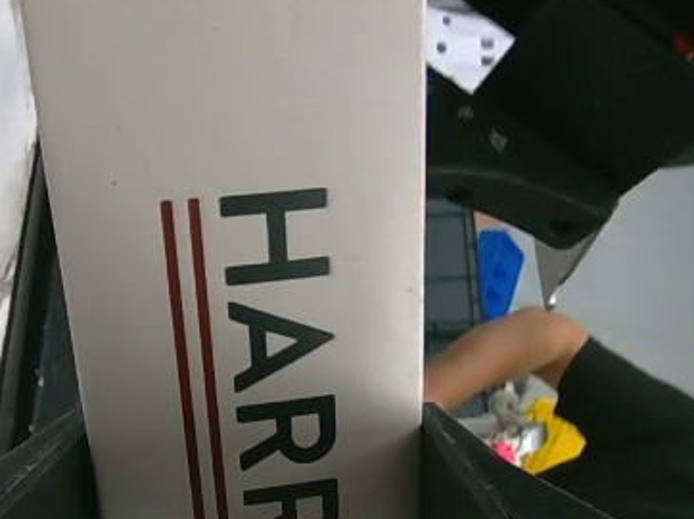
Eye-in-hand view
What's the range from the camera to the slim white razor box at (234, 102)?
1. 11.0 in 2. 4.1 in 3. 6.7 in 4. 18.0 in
2
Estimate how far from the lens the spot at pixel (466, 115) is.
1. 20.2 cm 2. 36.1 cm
1
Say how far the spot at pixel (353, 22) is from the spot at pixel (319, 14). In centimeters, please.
0.5 cm
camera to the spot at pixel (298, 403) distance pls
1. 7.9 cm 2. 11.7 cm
2
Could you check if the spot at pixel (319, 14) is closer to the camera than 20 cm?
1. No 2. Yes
2
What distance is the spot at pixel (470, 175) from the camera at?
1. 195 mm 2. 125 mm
1
